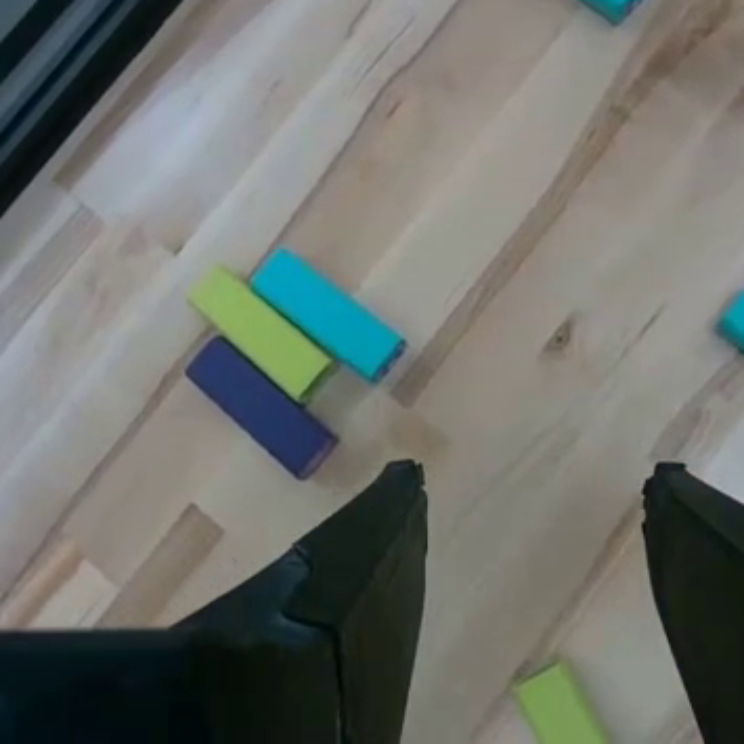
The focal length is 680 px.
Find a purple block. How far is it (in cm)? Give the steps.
Location: (233, 384)
Opposite edges: (242, 427), (277, 387)
Size in the image = √((277 − 242)² + (427 − 387)²) = 53 px
Actual size ≈ 2.4 cm
Distance = focal length × actual size ÷ size in the image = 680 × 2.4 ÷ 53 = 30.8 cm
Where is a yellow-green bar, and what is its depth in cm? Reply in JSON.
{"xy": [550, 698], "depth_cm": 27.2}
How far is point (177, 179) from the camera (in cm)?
34.8
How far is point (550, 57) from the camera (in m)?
0.334
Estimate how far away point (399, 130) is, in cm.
33.7
